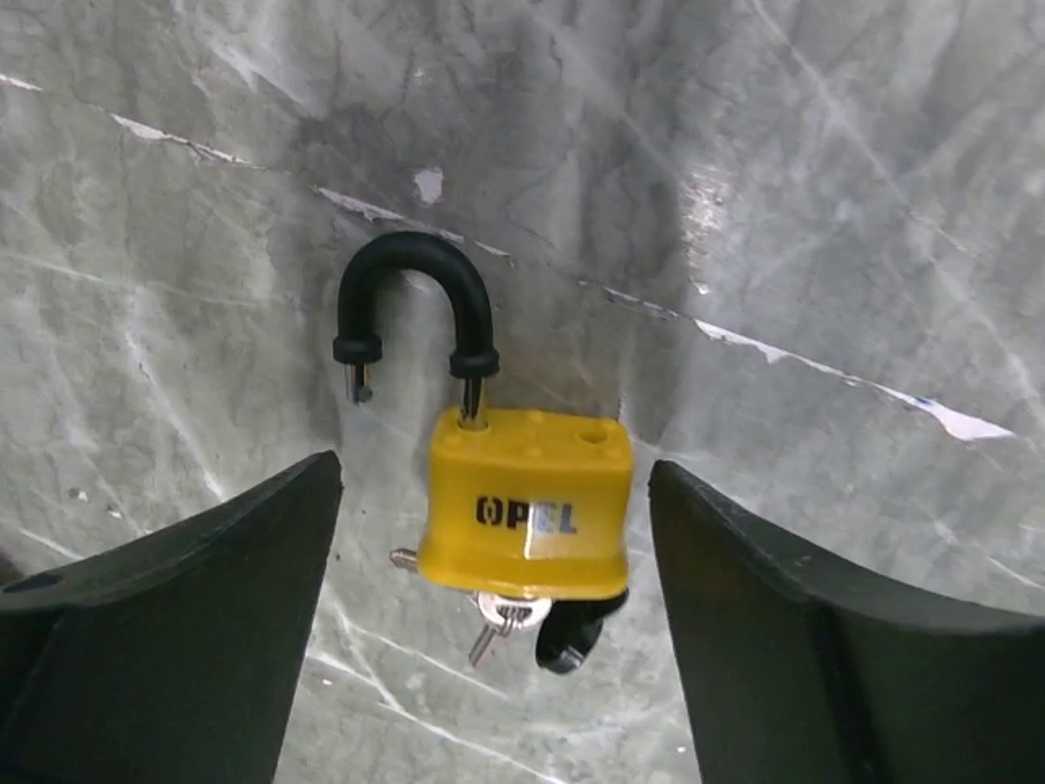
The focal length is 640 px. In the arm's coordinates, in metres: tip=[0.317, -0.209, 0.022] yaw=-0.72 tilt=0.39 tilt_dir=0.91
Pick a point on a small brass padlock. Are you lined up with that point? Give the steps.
Small brass padlock: pixel (528, 485)
Going straight down, the gripper lands at: (495, 472)
Gap right in the picture ≈ 0.008 m
Gap up in the picture ≈ 0.006 m (as if seen from straight overhead; perspective puts the point's pixel below the landing spot)
Picture right, in the arm's axes = (cos(yaw), sin(yaw)) = (cos(-0.72), sin(-0.72)) = (0.752, -0.659)
Picture up, in the arm's axes = (-sin(yaw), cos(yaw)) = (0.659, 0.752)
Move = gap right · picture right + gap up · picture up = 0.008 · (0.752, -0.659) + 0.006 · (0.659, 0.752) = (0.010, -0.001) m
New position = tip + move = (0.317, -0.209) + (0.010, -0.001) = (0.327, -0.210) m
Distance to move = √(0.010² + (-0.001)²) = 0.010 m
Lined up (within 0.02 m)? 0.010 < 0.02, so yes
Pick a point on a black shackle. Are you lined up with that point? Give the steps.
Black shackle: pixel (418, 252)
Going straight down, the gripper lands at: (495, 472)
Gap right in the picture ≈ -0.015 m
Gap up in the picture ≈ 0.051 m
Picture right, in the arm's axes = (cos(yaw), sin(yaw)) = (cos(-0.72), sin(-0.72)) = (0.752, -0.659)
Picture up, in the arm's axes = (-sin(yaw), cos(yaw)) = (0.659, 0.752)
Move = gap right · picture right + gap up · picture up = -0.015 · (0.752, -0.659) + 0.051 · (0.659, 0.752) = (0.022, 0.048) m
New position = tip + move = (0.317, -0.209) + (0.022, 0.048) = (0.339, -0.161) m
Distance to move = √(0.022² + 0.048²) = 0.053 m
Lined up (within 0.02 m)? 0.053 ≥ 0.02, so no
